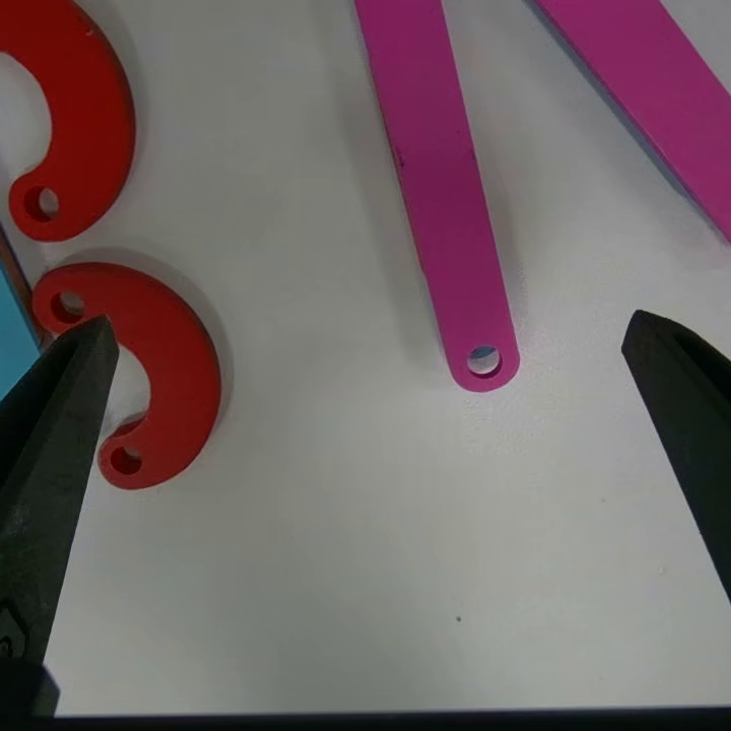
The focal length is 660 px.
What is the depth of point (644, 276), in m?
0.183
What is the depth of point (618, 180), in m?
0.175
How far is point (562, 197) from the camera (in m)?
0.176
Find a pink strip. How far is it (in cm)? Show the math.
Location: (457, 270)
Edges: (404, 199), (480, 182)
Size in pixels = sqrt((480 - 404)^2 + (199 - 182)^2) = 78 px
Real size ≈ 2.0 cm
Distance = focal length * real size / size in pixels = 660 * 2.0 / 78 = 16.9 cm
